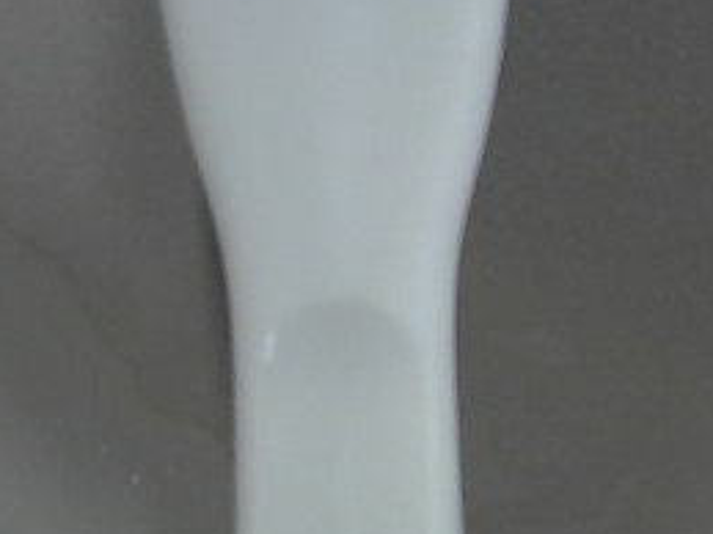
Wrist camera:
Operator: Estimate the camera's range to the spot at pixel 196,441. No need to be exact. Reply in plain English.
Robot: The camera is 21 cm from the spot at pixel 196,441.
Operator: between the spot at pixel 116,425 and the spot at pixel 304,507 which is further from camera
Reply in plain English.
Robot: The spot at pixel 116,425 is the farther one.
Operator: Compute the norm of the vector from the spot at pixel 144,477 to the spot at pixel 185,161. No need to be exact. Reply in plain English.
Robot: Straight line: 5 cm.
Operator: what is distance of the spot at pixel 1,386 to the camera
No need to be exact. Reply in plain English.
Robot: The spot at pixel 1,386 sits about 21 cm away.
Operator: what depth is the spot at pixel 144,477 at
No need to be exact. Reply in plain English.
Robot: Depth: 21 cm.
